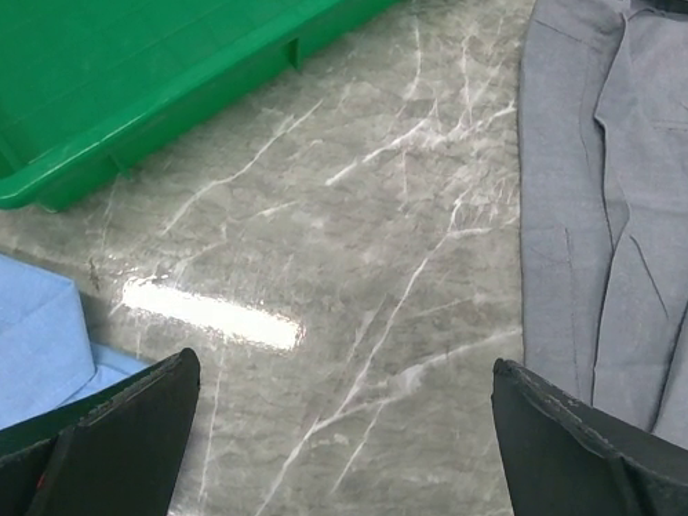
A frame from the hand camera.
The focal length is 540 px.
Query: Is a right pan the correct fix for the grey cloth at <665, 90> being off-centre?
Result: Yes.
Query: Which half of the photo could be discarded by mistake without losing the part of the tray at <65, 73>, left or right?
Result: Right.
